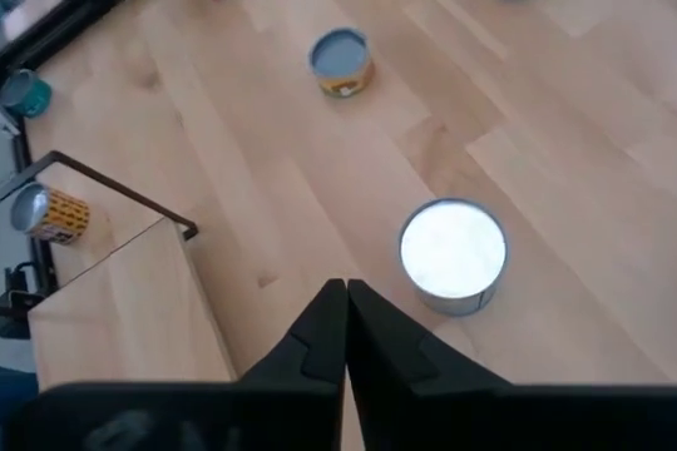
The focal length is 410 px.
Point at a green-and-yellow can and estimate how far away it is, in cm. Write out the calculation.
Position in the image: (342, 67)
Edge pixels: (331, 30), (352, 94)
Size in pixels = √((352 − 331)² + (94 − 30)²) = 67 px
Actual size ≈ 7.2 cm
Distance from the camera = focal length × actual size / size in pixels = 410 × 7.2 / 67 = 44.1 cm
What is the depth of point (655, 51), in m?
0.342
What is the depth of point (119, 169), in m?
0.521
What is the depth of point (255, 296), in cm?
40.2
